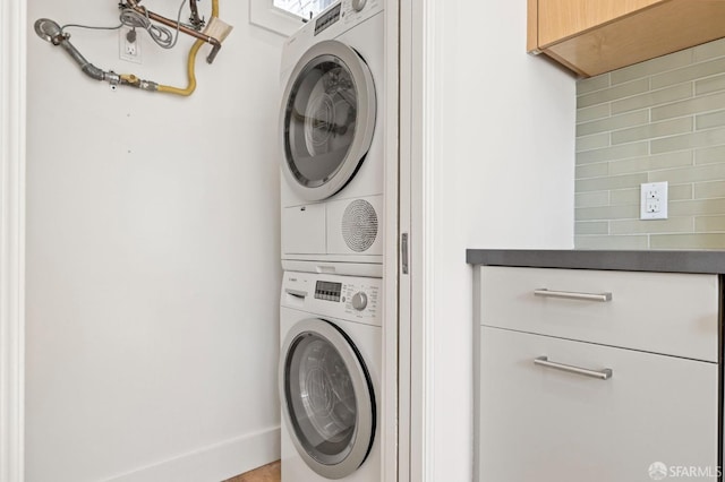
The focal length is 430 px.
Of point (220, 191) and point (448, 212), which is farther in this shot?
point (220, 191)

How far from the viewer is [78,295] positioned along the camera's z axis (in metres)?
1.40

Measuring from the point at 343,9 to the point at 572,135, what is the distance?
2.97 ft

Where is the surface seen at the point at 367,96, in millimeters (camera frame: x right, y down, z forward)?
(14, -395, 1174)

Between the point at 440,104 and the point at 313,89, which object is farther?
the point at 313,89

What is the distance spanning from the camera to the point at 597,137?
151cm

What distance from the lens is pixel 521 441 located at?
101 centimetres

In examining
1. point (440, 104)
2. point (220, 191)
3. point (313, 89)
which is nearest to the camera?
point (440, 104)

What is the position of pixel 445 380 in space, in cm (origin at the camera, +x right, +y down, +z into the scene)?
(21, 35, 106)

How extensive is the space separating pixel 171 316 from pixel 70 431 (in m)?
0.46

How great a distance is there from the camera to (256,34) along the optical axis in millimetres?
1791

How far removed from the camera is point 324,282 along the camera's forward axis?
4.50ft

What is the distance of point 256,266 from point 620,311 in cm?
135

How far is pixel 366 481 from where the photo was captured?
3.96 feet

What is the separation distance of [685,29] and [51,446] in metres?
2.27

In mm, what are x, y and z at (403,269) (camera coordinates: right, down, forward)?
(103, 72, 1066)

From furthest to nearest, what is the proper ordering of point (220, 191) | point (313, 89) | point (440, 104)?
point (220, 191) > point (313, 89) > point (440, 104)

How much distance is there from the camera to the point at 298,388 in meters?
1.50

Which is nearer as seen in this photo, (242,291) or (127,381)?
(127,381)

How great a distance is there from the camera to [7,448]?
0.62m

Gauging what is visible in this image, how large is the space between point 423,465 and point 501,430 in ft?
0.70

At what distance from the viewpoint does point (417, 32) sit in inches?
40.1

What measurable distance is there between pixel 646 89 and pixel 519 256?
2.84 feet
